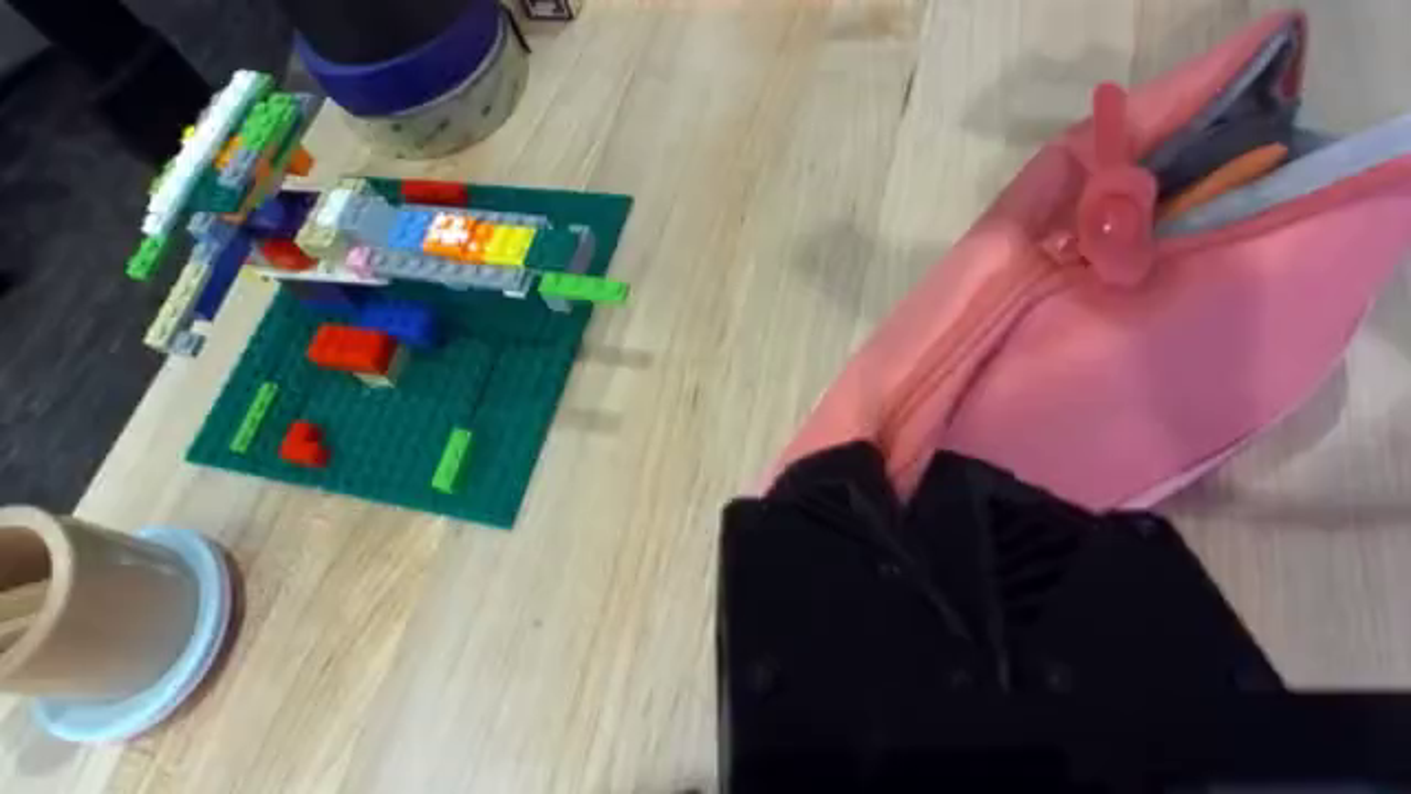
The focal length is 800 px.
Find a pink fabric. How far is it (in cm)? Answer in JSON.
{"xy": [1105, 398], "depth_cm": 21.6}
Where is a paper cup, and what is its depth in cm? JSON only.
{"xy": [100, 640], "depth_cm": 26.2}
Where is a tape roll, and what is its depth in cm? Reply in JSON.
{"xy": [411, 62], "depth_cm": 36.9}
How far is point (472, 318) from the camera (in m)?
0.33
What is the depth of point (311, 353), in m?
0.33
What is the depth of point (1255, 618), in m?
0.24
